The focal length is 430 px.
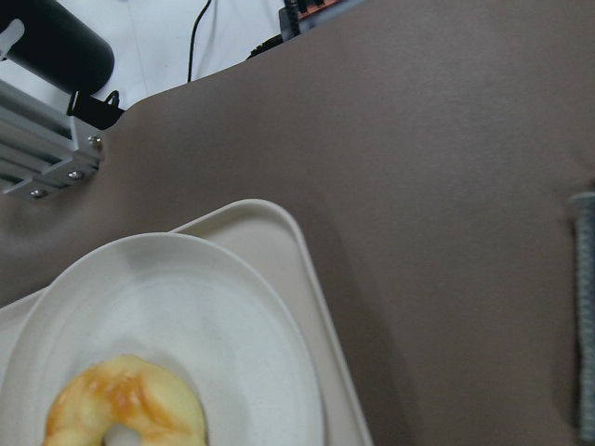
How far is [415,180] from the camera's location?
23.3 cm

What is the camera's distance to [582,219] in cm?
20.1

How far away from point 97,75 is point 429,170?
0.399 meters

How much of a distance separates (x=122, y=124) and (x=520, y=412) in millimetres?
296

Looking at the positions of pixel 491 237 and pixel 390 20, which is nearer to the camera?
pixel 491 237

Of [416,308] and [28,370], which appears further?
[28,370]

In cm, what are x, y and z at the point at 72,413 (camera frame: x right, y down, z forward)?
(-11.7, 9.9, 22.2)

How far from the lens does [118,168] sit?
0.977ft

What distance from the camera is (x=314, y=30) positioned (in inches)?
10.75

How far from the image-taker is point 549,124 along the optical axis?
21.7 cm

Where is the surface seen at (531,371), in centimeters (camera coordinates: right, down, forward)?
(10.7, 6.9, 19.7)

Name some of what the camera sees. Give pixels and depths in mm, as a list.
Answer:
- donut [125,404]: 213 mm

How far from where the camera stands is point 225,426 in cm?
22.5

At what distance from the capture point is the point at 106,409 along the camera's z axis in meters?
0.219

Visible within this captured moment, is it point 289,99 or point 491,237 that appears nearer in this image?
point 491,237

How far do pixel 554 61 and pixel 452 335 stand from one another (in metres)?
0.151

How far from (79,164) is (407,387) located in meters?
0.249

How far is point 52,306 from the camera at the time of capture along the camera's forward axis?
10.03 inches
